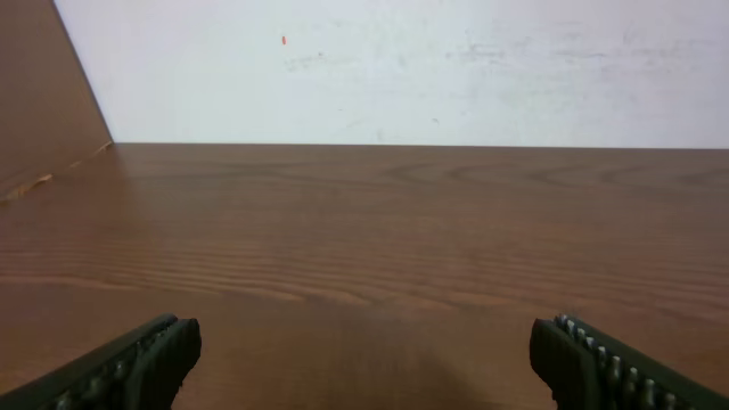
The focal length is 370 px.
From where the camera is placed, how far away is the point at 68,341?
0.30m

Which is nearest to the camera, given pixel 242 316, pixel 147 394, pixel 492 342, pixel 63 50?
pixel 147 394

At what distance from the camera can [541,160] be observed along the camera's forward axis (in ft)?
1.81

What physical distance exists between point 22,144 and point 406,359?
2.044 ft

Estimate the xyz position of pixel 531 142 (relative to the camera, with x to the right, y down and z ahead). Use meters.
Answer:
(0.264, -0.101, 0.593)

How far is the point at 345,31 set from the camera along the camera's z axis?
1.766 feet

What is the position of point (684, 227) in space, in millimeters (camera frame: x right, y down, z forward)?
(346, 23, 400)

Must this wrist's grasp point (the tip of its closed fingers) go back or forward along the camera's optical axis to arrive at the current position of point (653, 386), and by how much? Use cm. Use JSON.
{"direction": "back", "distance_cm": 3.3}

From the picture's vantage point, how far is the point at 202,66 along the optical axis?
23.18 inches

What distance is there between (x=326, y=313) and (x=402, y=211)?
174 millimetres

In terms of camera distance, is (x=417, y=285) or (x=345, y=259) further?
(x=345, y=259)

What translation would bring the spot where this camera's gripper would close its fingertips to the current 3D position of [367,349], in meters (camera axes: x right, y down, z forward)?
(0.001, 0.077, 0.191)

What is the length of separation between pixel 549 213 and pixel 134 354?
0.44 metres

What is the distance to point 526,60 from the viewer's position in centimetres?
52.9

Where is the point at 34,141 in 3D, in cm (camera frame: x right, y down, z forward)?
(-49.9, -9.6, 54.9)

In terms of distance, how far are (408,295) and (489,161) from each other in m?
0.30

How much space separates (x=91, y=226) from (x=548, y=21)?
0.65 meters

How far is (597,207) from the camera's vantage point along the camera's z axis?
0.44 metres

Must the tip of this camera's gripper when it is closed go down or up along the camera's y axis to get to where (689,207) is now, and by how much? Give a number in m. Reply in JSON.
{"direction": "up", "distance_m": 0.031}

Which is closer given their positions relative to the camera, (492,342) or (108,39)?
(492,342)

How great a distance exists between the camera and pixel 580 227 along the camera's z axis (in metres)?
0.41

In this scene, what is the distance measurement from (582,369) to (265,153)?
0.58 m

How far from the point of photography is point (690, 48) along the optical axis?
0.50 meters

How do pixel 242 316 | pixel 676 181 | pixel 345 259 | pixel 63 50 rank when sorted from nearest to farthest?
pixel 242 316, pixel 345 259, pixel 676 181, pixel 63 50

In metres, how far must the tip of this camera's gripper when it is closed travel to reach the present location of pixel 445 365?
0.20

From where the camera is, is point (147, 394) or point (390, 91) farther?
point (390, 91)

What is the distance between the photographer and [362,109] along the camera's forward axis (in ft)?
1.96
